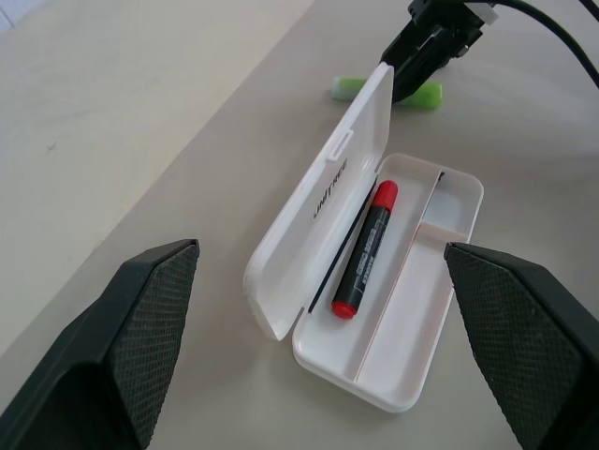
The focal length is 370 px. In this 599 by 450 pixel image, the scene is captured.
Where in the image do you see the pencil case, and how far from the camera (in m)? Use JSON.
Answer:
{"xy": [374, 280], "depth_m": 0.277}

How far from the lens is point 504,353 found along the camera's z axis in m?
0.07

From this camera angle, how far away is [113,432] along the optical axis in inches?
2.44

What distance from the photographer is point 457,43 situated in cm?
31.8

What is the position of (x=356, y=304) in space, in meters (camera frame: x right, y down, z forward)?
(0.039, 0.054, 0.257)

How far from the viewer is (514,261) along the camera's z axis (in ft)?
0.26

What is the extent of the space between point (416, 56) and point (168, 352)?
0.34 meters

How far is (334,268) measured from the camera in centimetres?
28.0

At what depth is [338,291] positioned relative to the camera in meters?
0.27

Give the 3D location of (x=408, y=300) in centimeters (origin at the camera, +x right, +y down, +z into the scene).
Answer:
(7.8, 5.3, 26.5)

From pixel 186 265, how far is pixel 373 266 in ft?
0.69

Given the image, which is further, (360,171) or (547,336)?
(360,171)

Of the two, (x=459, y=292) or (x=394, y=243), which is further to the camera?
(x=394, y=243)

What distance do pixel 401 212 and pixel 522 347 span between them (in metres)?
0.24

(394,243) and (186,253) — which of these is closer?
(186,253)

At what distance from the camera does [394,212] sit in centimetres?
30.9

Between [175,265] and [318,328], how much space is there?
7.55 inches

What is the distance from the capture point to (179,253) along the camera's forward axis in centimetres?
8.8
